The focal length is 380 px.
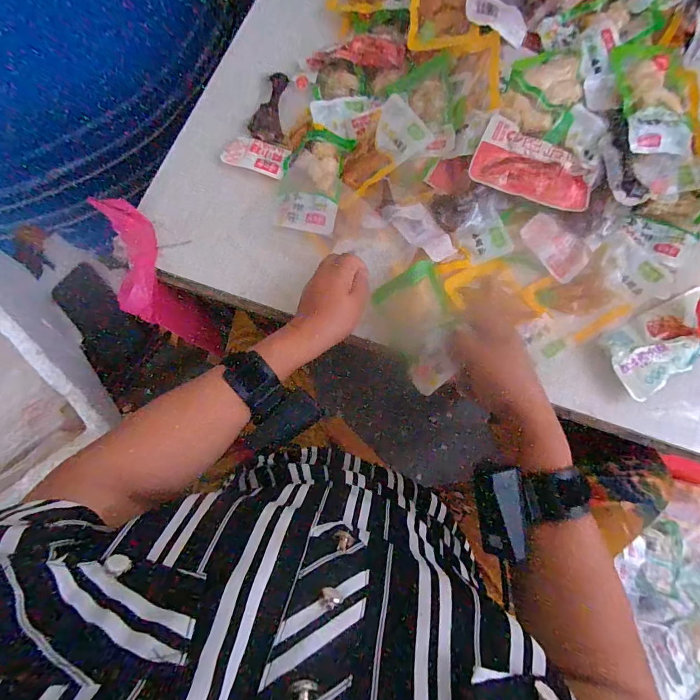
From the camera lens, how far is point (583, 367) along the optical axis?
1.348 feet

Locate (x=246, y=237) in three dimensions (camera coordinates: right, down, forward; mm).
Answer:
(-123, -134, 452)

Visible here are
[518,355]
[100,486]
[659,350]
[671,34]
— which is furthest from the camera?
[671,34]

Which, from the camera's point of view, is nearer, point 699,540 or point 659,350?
point 659,350

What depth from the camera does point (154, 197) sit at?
461mm

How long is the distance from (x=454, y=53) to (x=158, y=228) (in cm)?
40.5

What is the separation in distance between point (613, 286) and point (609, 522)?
26.7cm

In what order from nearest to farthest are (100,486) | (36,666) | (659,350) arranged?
1. (36,666)
2. (100,486)
3. (659,350)

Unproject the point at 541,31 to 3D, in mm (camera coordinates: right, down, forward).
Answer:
(231, -386, 460)

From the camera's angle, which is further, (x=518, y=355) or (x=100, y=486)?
(x=518, y=355)

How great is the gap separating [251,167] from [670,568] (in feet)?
2.984

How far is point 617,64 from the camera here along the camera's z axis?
44.4cm

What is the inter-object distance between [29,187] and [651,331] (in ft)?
3.212

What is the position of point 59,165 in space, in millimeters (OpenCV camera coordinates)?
(-530, -336, 693)

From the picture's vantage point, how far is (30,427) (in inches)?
17.88

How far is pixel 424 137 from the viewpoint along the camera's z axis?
0.429m

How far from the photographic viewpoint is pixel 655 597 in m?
0.642

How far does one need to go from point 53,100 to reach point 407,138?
62.7 centimetres

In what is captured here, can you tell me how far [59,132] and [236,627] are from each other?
850mm

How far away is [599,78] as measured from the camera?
447 mm

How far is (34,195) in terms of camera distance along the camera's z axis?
0.686m

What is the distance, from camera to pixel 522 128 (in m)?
0.440

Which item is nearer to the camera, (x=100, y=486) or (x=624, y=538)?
(x=100, y=486)
